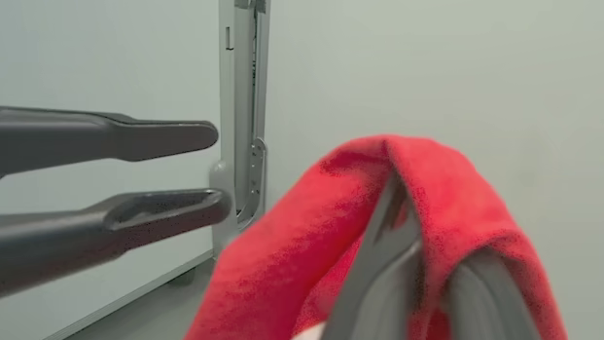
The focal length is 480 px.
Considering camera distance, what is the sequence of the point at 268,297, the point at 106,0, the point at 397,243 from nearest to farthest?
the point at 397,243 < the point at 268,297 < the point at 106,0

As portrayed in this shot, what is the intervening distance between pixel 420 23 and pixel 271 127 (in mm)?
363

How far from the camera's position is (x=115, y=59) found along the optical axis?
632 mm

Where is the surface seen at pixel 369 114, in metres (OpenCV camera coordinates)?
(0.104, -0.086, 0.742)

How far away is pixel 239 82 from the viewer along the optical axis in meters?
0.832

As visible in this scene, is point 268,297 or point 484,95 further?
point 484,95

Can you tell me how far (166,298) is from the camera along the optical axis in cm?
91.2

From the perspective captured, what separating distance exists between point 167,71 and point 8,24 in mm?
191

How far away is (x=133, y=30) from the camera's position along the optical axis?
0.632 m

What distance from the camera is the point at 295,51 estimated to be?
0.804 meters

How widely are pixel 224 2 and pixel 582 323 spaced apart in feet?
2.217

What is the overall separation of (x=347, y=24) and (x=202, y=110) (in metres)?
0.251

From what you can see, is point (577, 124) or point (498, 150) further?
point (498, 150)

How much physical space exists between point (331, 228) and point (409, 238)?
36 mm

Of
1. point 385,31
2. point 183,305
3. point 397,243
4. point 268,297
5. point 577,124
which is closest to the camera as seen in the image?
point 397,243

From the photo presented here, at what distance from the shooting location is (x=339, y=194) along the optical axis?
0.126 meters

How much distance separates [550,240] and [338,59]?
0.412 metres

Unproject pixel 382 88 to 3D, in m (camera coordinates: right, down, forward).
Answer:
(0.120, -0.122, 0.708)

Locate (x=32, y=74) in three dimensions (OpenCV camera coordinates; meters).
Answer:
(-0.284, -0.104, 0.573)

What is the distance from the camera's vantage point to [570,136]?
54.0cm

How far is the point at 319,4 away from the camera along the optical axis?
738mm

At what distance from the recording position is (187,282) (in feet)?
3.096

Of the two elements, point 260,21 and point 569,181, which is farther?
point 260,21
